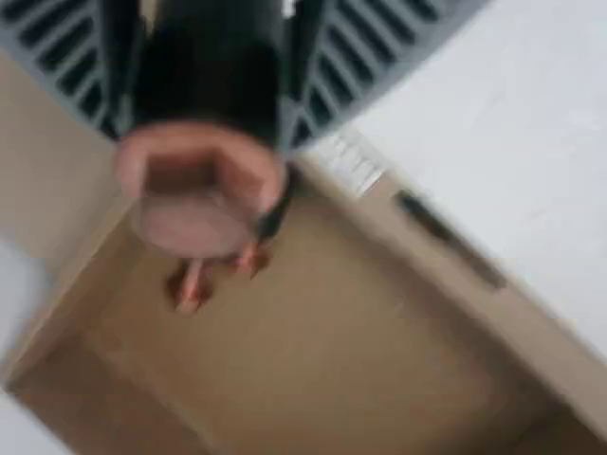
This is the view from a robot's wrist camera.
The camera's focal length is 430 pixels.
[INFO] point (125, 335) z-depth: 28.4 cm
